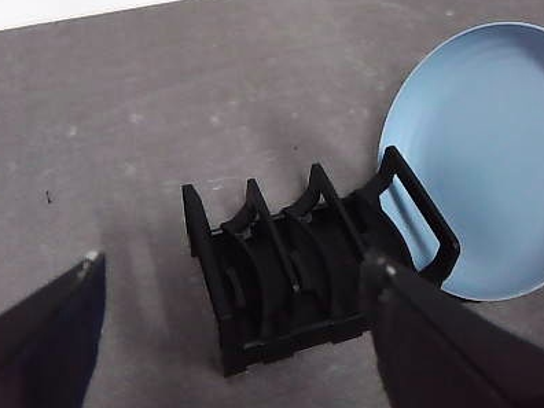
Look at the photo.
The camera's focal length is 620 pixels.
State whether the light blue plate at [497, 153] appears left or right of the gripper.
Right.
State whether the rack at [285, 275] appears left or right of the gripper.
Right.
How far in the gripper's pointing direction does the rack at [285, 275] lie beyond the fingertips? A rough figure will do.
26 centimetres.
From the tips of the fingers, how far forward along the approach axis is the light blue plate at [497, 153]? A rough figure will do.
33 centimetres forward.
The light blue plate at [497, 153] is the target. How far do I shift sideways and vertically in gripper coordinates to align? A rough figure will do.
20 centimetres right and 10 centimetres down.
